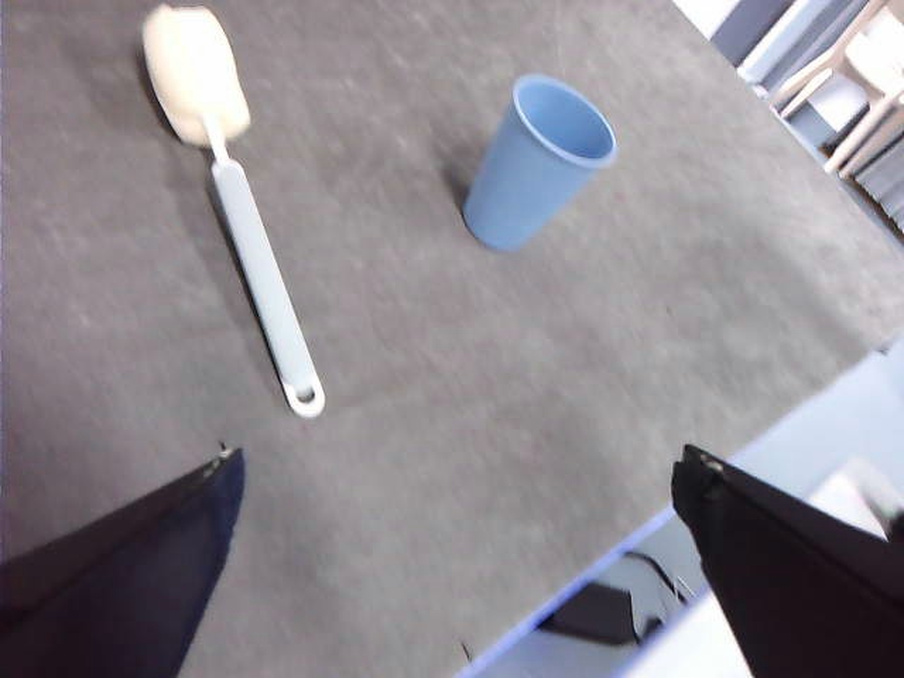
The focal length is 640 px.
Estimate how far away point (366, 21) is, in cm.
61.5
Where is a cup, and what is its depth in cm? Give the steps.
Position in the image: (513, 189)
Edge pixels: (509, 250), (576, 91)
Size in pixels = √((576 - 509)² + (250 - 91)²) = 173 px
Physical size ≈ 12.7 cm
Distance = focal length · physical size / size in pixels = 640 · 12.7 / 173 = 47.0 cm
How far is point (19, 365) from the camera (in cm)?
30.8
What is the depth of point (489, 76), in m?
0.661
